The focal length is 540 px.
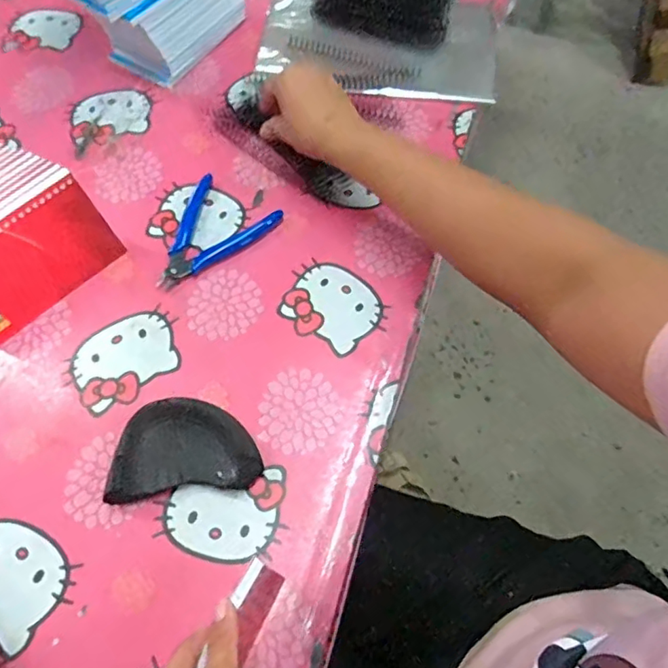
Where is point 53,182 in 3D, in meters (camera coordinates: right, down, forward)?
(-0.218, -0.118, 0.424)

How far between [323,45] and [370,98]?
3.55 inches

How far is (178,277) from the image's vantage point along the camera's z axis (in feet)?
1.525

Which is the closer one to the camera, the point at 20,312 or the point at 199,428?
the point at 199,428

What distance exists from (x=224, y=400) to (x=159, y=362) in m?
0.063

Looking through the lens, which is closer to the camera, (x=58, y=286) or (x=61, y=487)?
(x=61, y=487)

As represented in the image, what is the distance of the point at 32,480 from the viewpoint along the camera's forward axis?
1.291 feet

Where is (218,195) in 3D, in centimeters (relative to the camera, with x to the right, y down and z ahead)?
(-10.8, -13.0, 51.2)

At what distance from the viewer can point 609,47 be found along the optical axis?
1747 mm

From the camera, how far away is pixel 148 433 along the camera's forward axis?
1.280 feet

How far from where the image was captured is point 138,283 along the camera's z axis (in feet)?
1.522

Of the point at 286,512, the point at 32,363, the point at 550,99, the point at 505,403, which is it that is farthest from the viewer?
the point at 550,99

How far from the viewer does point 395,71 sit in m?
0.572

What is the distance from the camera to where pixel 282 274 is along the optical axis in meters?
0.476

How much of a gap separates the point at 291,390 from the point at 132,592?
176mm

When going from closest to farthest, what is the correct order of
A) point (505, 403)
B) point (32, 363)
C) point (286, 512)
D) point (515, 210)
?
1. point (515, 210)
2. point (286, 512)
3. point (32, 363)
4. point (505, 403)

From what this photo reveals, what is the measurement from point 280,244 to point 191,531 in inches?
9.85

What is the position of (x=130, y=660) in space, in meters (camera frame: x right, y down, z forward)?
(-0.129, 0.207, 0.344)

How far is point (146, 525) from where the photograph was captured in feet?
1.248

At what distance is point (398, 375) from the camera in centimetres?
43.5

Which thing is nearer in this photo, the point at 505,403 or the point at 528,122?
the point at 505,403

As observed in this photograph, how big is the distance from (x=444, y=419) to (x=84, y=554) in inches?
39.54

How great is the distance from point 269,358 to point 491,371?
100.5 centimetres
